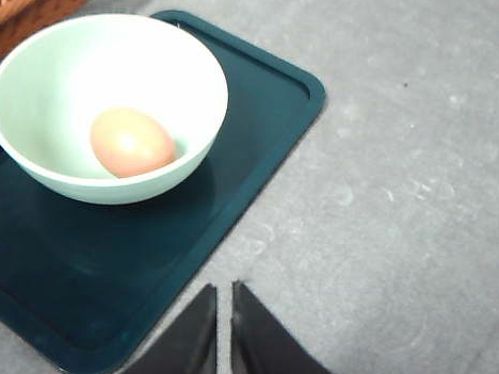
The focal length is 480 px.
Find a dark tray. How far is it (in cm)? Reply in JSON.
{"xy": [80, 275], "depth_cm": 27.4}
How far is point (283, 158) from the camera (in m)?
0.33
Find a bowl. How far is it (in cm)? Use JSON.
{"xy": [90, 64], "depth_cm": 31.5}
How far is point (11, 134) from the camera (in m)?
0.27
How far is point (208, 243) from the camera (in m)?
0.29
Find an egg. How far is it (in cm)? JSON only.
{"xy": [130, 142], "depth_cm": 28.2}
